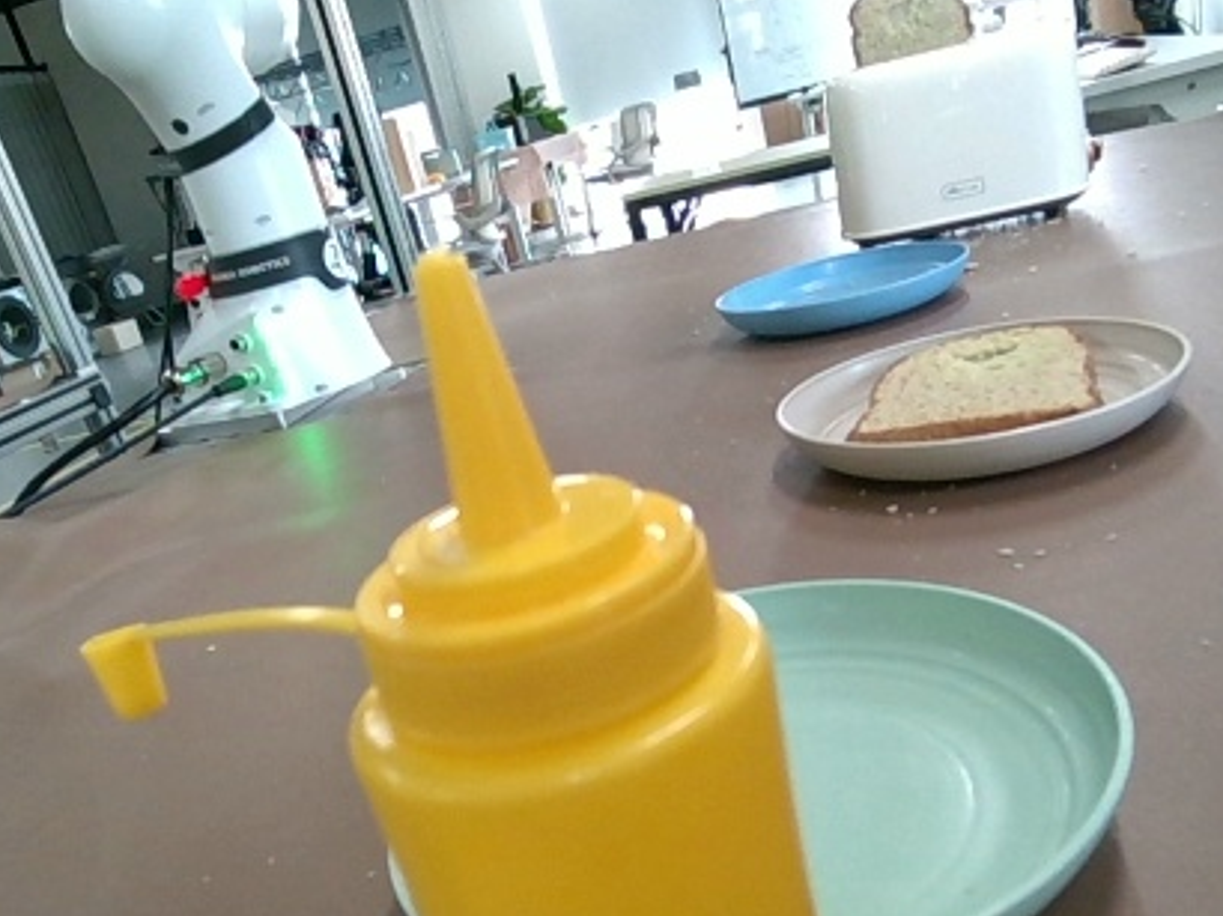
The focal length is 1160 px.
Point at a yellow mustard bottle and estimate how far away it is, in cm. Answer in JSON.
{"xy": [568, 738], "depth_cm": 10.9}
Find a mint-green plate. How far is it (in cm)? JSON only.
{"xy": [959, 732], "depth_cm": 32.8}
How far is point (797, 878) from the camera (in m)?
0.131
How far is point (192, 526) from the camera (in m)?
0.786
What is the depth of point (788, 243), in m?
1.305
